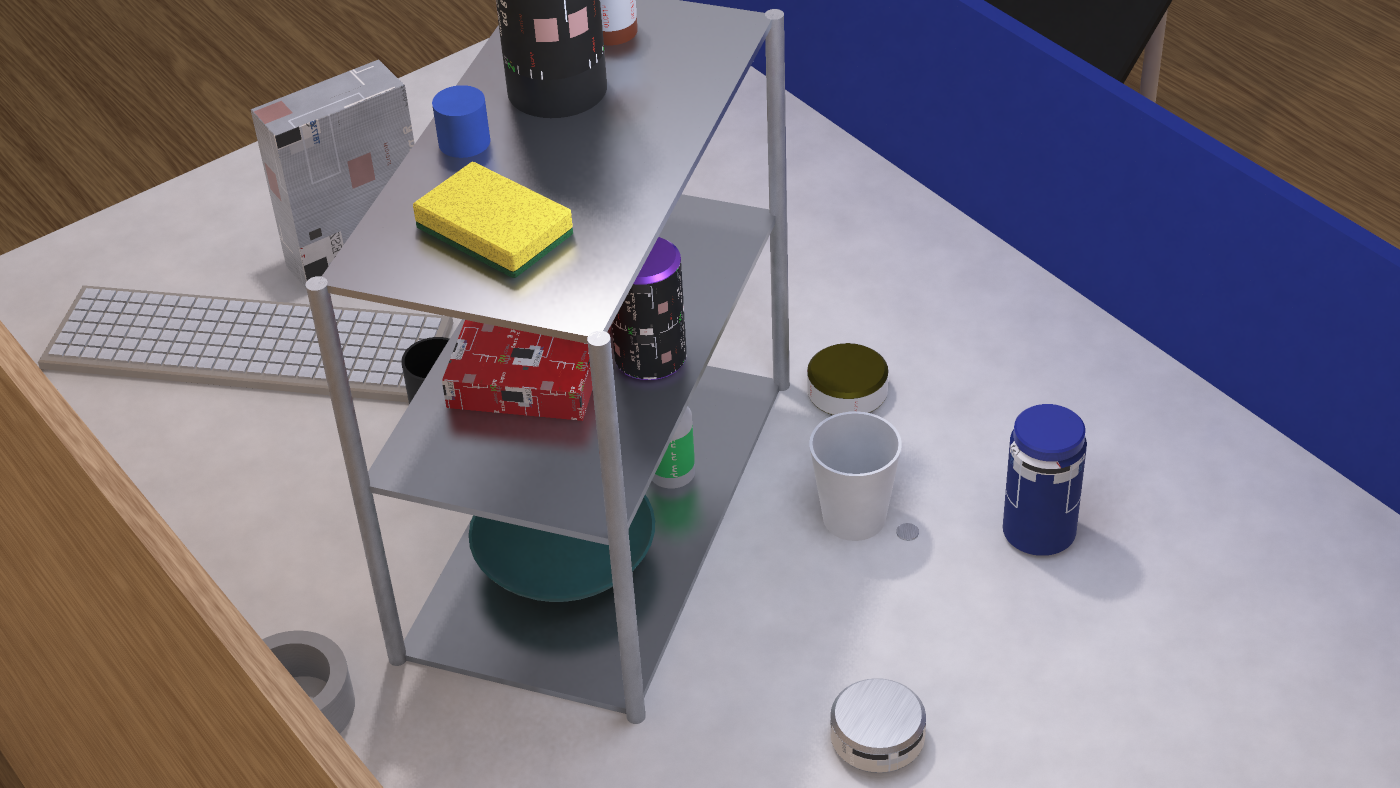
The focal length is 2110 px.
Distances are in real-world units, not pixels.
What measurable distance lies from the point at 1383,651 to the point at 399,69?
251.5cm

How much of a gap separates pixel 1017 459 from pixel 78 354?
103.3 centimetres

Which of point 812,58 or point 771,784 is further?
point 812,58

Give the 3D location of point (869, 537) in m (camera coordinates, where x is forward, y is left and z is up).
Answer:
(2.074, -0.167, -0.141)

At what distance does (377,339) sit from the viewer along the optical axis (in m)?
2.295

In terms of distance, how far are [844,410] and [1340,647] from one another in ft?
1.799

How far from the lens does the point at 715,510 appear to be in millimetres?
2100

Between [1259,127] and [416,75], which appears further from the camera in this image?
[1259,127]

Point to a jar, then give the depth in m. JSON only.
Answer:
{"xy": [1044, 479], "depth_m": 1.970}

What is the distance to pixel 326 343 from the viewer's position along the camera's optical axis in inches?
66.98

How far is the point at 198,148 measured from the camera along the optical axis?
3.827 meters

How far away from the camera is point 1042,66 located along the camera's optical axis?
220.2 centimetres

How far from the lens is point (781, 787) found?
186.2 cm

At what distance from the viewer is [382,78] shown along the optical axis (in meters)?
2.300

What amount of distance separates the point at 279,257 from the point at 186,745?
38.66 inches

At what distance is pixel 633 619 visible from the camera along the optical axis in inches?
71.83

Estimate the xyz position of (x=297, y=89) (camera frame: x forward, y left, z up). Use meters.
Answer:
(3.950, 0.755, 0.571)
